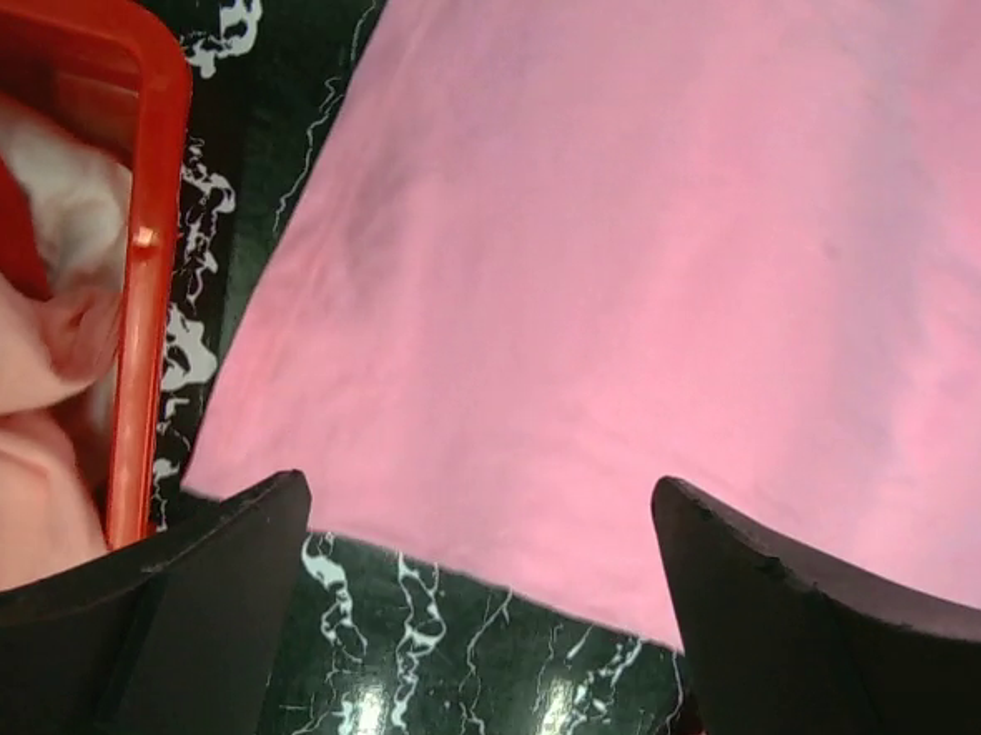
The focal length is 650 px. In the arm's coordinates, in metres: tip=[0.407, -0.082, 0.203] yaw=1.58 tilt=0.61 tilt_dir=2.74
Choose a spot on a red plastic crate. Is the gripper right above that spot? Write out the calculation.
Red plastic crate: pixel (98, 65)
Where the gripper would land: (379, 326)
Offset right in the image: about -0.105 m
Offset up in the image: about 0.110 m
Image right, in the arm's axes = (cos(yaw), sin(yaw)) = (cos(1.58), sin(1.58)) = (-0.009, 1.000)
Image up, in the arm's axes = (-sin(yaw), cos(yaw)) = (-1.000, -0.009)
Move = offset right * image right + offset up * image up = -0.105 * (-0.009, 1.000) + 0.110 * (-1.000, -0.009) = (-0.109, -0.106) m
Target = tip + move = (0.407, -0.082) + (-0.109, -0.106) = (0.298, -0.188) m
Length of the move = sqrt((-0.109)^2 + (-0.106)^2) = 0.152 m
Lined up (within 0.02 m)? 0.152 >= 0.02, so no
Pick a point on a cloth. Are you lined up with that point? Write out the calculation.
Cloth: pixel (606, 248)
Where the gripper would land: (379, 326)
Offset right in the image: about 0.122 m
Offset up in the image: about 0.038 m
Image right, in the arm's axes = (cos(yaw), sin(yaw)) = (cos(1.58), sin(1.58)) = (-0.009, 1.000)
Image up, in the arm's axes = (-sin(yaw), cos(yaw)) = (-1.000, -0.009)
Move = offset right * image right + offset up * image up = 0.122 * (-0.009, 1.000) + 0.038 * (-1.000, -0.009) = (-0.039, 0.122) m
Target = tip + move = (0.407, -0.082) + (-0.039, 0.122) = (0.368, 0.040) m
Length of the move = sqrt((-0.039)^2 + 0.122^2) = 0.128 m
Lined up (within 0.02 m)? 0.128 >= 0.02, so no
